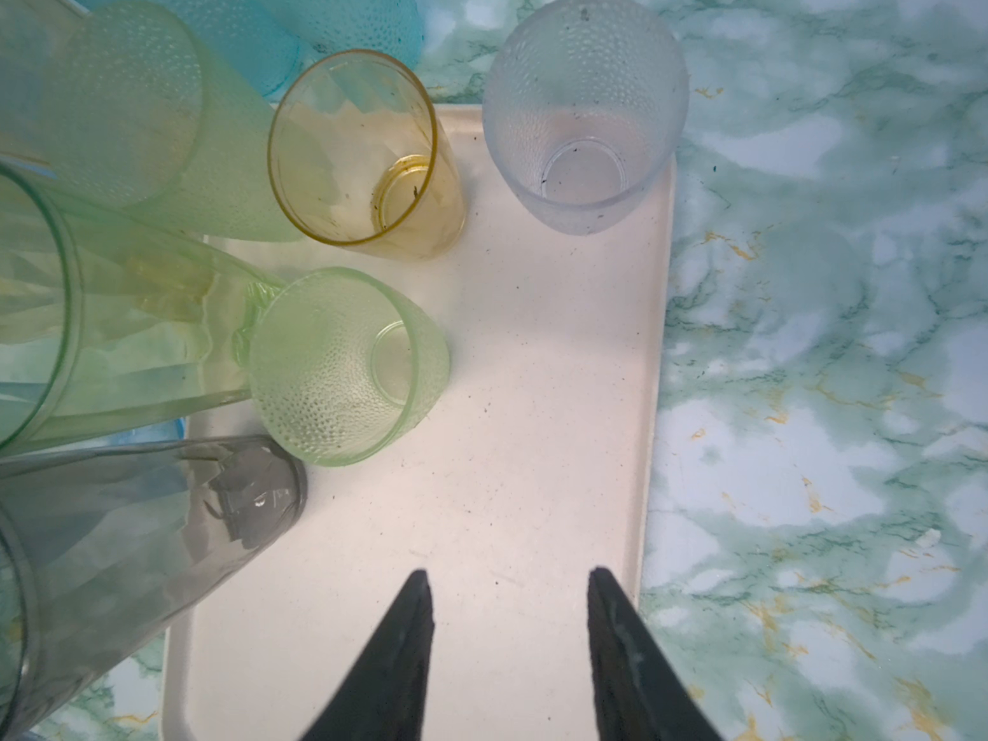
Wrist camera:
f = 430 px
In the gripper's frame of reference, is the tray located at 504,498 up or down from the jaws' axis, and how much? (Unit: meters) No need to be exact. 0.09 down
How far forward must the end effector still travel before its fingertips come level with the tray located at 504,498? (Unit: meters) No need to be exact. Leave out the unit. 0.11
